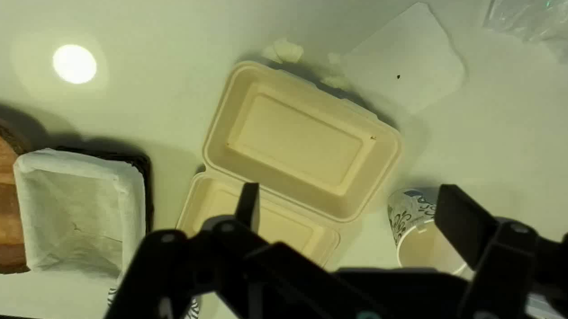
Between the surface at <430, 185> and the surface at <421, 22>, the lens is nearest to the surface at <421, 22>.
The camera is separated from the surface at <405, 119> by 45 cm.
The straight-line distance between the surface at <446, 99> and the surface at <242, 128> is 28 cm.
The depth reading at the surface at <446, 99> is 44 cm.
